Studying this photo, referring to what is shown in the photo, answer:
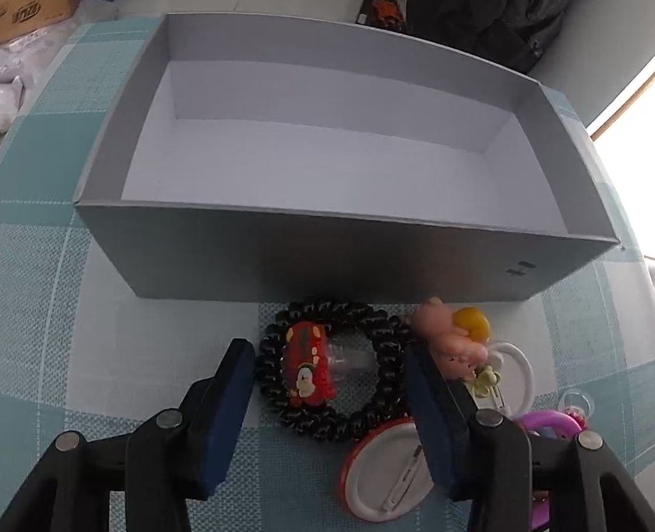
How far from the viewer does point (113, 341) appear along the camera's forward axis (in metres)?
0.113

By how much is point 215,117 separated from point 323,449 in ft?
0.510

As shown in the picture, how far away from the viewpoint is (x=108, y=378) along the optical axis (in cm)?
10.7

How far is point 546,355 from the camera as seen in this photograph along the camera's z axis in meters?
0.150

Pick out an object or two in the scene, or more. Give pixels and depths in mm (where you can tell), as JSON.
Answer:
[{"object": "black bracelet", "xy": [345, 312]}, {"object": "red charm", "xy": [307, 369], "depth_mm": 106}, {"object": "white badge", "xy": [386, 476], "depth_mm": 106}, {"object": "pink pig", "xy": [444, 331], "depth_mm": 124}, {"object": "checked cloth", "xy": [36, 273], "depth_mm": 112}, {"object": "grey box", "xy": [328, 261], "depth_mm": 104}]

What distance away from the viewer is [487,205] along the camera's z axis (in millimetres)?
177

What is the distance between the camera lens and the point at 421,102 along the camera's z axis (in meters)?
0.166

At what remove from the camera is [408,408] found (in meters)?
0.110

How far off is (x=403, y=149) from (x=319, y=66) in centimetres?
6.3

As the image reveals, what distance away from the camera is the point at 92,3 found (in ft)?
2.147

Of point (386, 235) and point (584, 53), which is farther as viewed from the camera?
point (584, 53)

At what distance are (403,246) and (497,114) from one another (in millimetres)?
127

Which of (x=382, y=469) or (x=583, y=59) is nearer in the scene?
(x=382, y=469)

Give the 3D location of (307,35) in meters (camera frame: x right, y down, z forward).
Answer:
(-0.008, -0.099, 0.131)

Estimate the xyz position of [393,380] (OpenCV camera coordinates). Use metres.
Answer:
(0.022, 0.038, 0.114)

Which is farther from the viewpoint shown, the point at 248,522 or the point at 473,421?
the point at 248,522

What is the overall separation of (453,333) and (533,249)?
4.2 centimetres

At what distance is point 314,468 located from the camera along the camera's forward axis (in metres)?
0.111
